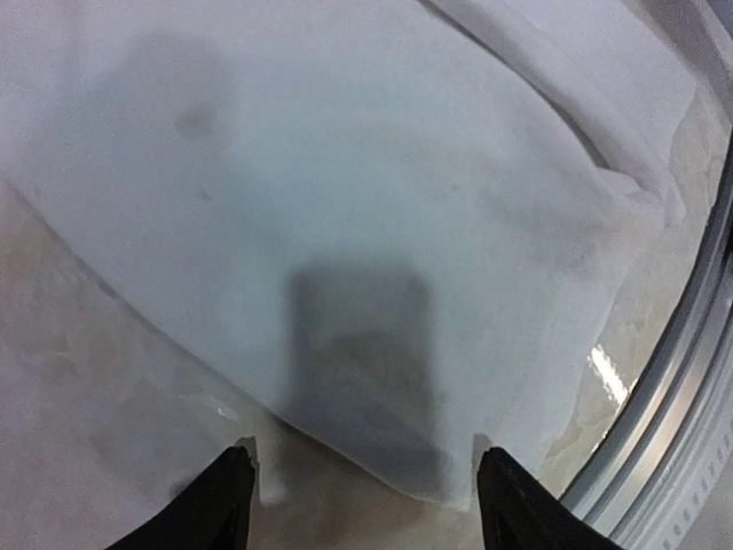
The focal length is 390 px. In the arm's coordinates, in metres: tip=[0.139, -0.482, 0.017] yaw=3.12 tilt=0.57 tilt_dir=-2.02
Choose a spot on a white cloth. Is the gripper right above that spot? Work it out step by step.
White cloth: at (322, 189)
Where the gripper would land: (353, 453)
Offset right in the image ≈ -0.011 m
Offset up in the image ≈ 0.073 m
Image right, in the arm's axes = (cos(yaw), sin(yaw)) = (cos(3.12), sin(3.12)) = (-1.000, 0.022)
Image up, in the arm's axes = (-sin(yaw), cos(yaw)) = (-0.022, -1.000)
Move = offset right * image right + offset up * image up = -0.011 * (-1.000, 0.022) + 0.073 * (-0.022, -1.000) = (0.009, -0.073) m
Target = tip + move = (0.139, -0.482) + (0.009, -0.073) = (0.148, -0.555) m
Distance to move = sqrt(0.009^2 + (-0.073)^2) = 0.074 m
Lined up (within 0.02 m)? 0.074 >= 0.02, so no
